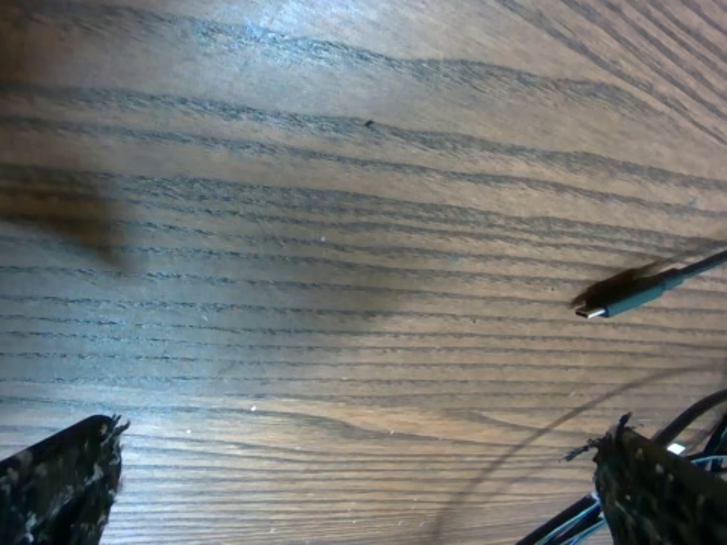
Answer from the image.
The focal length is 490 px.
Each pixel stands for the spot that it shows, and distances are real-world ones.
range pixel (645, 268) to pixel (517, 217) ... 7 cm.
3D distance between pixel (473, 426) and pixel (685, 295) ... 10 cm.
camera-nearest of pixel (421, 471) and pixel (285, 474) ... Pixel (285, 474).
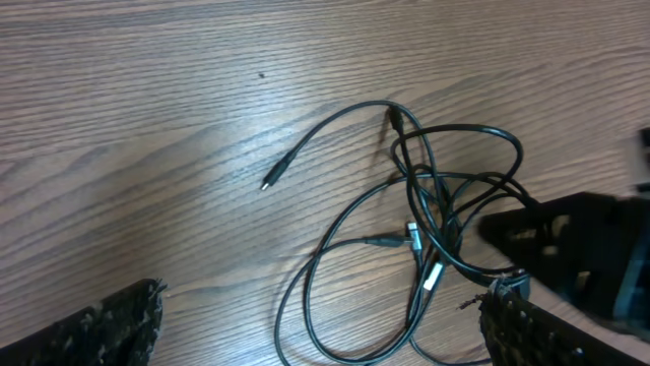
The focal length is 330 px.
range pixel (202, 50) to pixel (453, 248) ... 30 cm.
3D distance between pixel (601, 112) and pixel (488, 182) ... 20 cm.
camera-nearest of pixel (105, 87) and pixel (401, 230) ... Pixel (105, 87).
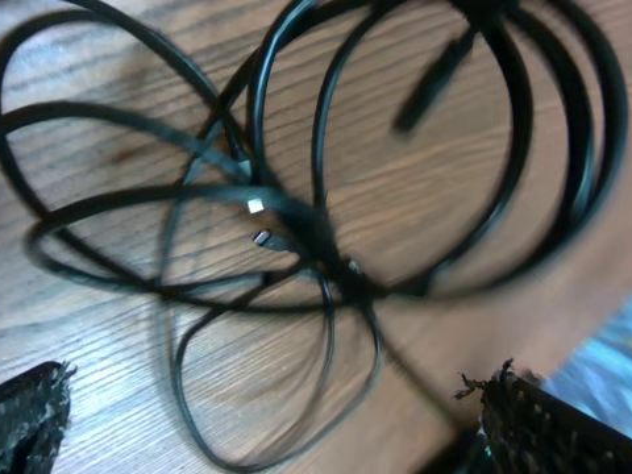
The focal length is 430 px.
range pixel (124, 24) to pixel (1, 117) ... 6 cm.
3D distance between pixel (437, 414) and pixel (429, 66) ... 36 cm.
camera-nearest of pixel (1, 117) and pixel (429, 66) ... Pixel (1, 117).
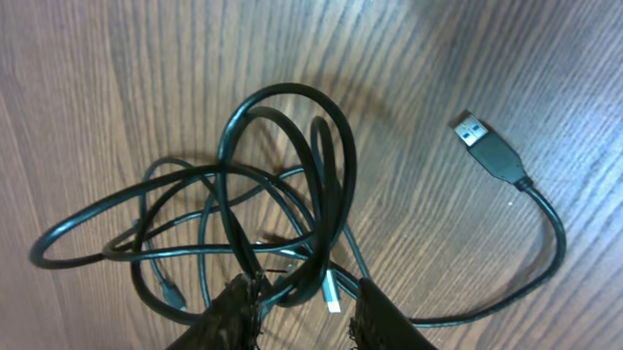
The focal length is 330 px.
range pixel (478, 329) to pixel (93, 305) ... 38 cm.
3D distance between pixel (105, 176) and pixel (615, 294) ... 36 cm.
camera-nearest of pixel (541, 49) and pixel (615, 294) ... Pixel (541, 49).
